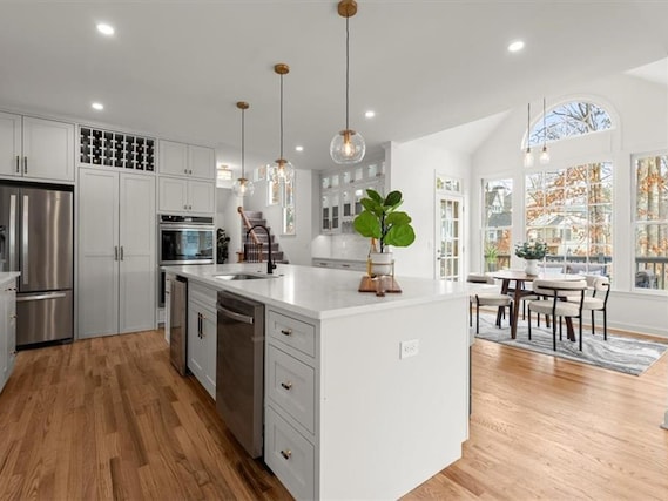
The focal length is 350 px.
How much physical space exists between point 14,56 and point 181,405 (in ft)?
10.2

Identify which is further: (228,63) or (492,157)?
(492,157)

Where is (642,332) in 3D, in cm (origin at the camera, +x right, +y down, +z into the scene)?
(402, 107, 465)

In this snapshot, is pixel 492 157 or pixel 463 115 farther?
pixel 492 157

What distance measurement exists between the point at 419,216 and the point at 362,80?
9.58ft

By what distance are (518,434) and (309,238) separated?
18.4 feet

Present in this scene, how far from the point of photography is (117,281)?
449 cm

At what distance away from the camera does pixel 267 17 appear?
236 centimetres

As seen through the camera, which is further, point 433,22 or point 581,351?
point 581,351

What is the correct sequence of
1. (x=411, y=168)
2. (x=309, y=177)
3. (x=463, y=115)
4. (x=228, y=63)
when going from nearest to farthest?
(x=228, y=63), (x=463, y=115), (x=411, y=168), (x=309, y=177)

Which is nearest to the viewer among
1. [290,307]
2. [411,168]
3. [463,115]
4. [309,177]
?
[290,307]

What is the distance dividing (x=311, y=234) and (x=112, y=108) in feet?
13.8

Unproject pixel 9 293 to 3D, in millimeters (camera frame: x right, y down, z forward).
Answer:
(-2689, 360, 2878)

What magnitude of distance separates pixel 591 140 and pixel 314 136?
4.10 m

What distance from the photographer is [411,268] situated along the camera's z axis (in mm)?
5614

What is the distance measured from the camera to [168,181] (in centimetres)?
487

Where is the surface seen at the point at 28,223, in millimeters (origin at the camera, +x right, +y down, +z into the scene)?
(-3328, -294, 3785)

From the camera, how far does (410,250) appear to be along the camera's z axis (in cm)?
558

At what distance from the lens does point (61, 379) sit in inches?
118

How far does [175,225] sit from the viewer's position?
4903 millimetres

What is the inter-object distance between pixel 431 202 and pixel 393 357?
4.79 meters

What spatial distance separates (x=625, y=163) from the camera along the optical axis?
495 centimetres

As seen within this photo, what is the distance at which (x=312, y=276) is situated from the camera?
8.94 feet
